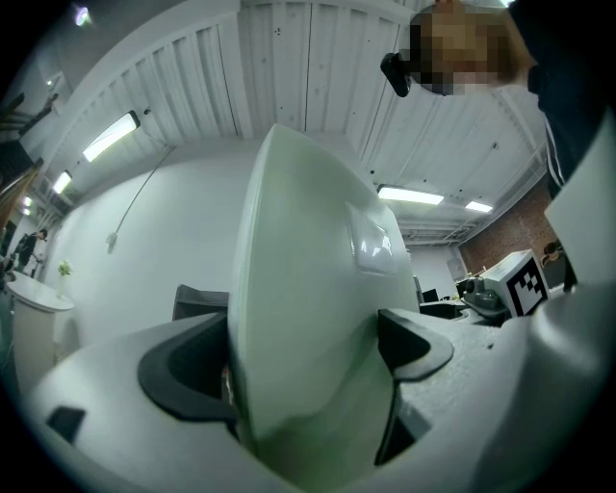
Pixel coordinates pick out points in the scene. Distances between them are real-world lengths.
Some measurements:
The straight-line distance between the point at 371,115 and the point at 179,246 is 2.029 m.
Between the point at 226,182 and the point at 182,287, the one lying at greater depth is the point at 226,182.
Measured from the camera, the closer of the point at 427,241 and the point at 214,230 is the point at 214,230.
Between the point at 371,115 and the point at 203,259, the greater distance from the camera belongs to the point at 371,115.
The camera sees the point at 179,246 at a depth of 0.641 m.
